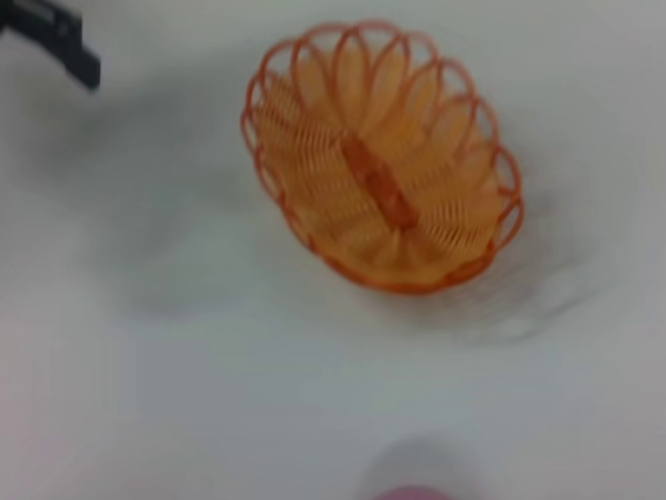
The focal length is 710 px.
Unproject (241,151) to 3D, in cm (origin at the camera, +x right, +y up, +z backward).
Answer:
(-5.5, 6.0, -42.9)

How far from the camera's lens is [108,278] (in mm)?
395

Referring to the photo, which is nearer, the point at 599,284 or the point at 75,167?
the point at 599,284

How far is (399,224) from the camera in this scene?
1.270 feet

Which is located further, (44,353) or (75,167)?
(75,167)

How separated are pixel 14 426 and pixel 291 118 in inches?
8.71

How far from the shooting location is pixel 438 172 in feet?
1.305

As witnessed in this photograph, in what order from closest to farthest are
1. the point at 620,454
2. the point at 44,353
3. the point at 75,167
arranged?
1. the point at 620,454
2. the point at 44,353
3. the point at 75,167

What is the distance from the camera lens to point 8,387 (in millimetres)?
369

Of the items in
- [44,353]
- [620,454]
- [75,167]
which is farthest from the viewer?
[75,167]

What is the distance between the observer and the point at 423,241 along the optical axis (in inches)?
14.93

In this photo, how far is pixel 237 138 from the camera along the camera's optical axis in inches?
17.10

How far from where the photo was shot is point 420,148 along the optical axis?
40.8cm

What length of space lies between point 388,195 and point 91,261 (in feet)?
0.561

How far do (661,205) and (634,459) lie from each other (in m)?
0.139

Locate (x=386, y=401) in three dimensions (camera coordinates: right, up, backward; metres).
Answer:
(0.026, -0.074, -0.348)

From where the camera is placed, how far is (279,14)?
0.483 m

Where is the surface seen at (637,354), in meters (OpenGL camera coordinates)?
(0.147, -0.051, -0.349)

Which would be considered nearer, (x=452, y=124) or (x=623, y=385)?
(x=623, y=385)

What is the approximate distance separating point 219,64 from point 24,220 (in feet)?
0.513

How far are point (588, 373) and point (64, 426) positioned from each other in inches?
10.16

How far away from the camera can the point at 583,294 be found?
36.6 cm

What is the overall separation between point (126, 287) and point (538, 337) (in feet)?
0.719
